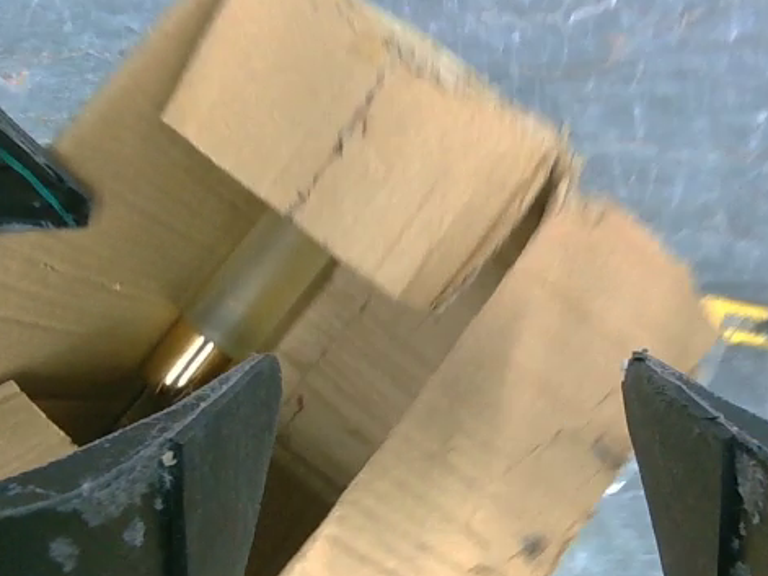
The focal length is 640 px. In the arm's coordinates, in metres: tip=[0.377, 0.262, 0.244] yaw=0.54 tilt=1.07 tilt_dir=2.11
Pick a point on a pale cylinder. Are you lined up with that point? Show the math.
Pale cylinder: pixel (243, 302)
Spot straight below the gripper: (452, 383)
Gap right in the image ≈ -0.115 m
Gap up in the image ≈ 0.051 m
Image right, in the arm's axes = (cos(yaw), sin(yaw)) = (cos(0.54), sin(0.54)) = (0.858, 0.514)
Image up, in the arm's axes = (-sin(yaw), cos(yaw)) = (-0.514, 0.858)
Move = gap right × image right + gap up × image up = -0.115 × (0.858, 0.514) + 0.051 × (-0.514, 0.858) = (-0.125, -0.015) m
New position = tip + move = (0.377, 0.262) + (-0.125, -0.015) = (0.252, 0.247) m
Length of the move = √((-0.125)² + (-0.015)²) = 0.126 m
Lined up (within 0.02 m)? 0.126 ≥ 0.02, so no
